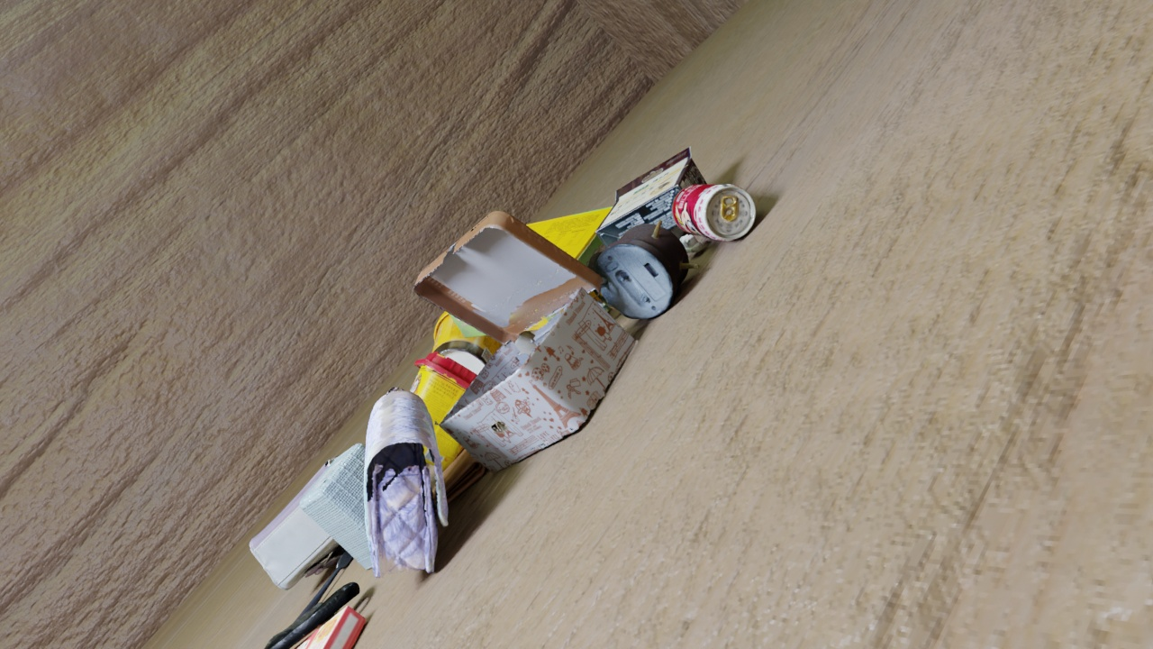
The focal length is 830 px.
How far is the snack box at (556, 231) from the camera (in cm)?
105.3
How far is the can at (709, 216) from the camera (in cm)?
82.2
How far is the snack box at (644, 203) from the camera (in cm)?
96.5
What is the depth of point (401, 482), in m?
0.76
